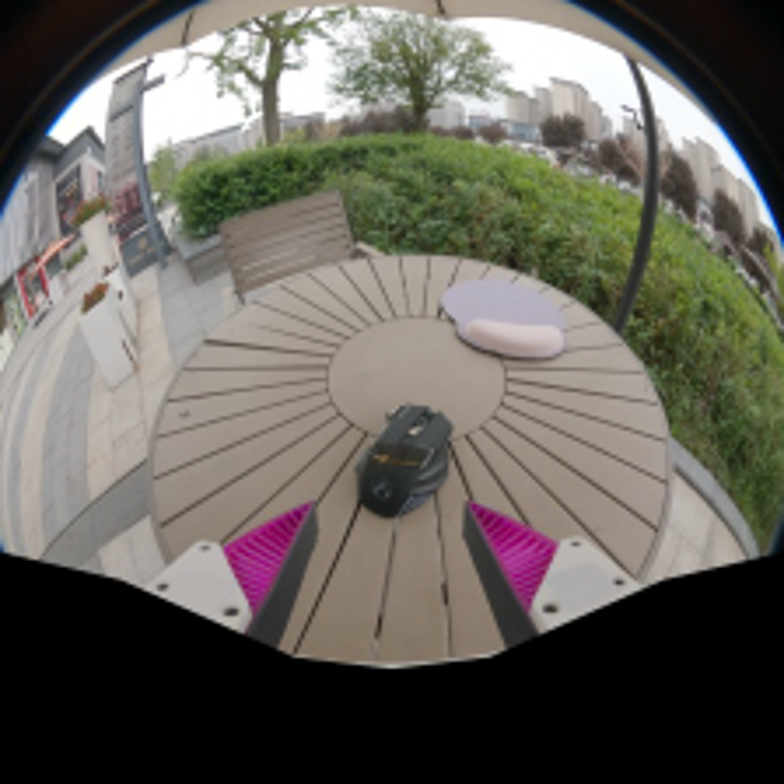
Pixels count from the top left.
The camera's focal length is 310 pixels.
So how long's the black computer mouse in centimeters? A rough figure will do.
About 12 centimeters.
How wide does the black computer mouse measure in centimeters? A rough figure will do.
About 7 centimeters.
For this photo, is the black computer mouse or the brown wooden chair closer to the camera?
The black computer mouse.
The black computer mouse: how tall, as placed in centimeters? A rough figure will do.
About 4 centimeters.
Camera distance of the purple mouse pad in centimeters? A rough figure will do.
About 54 centimeters.
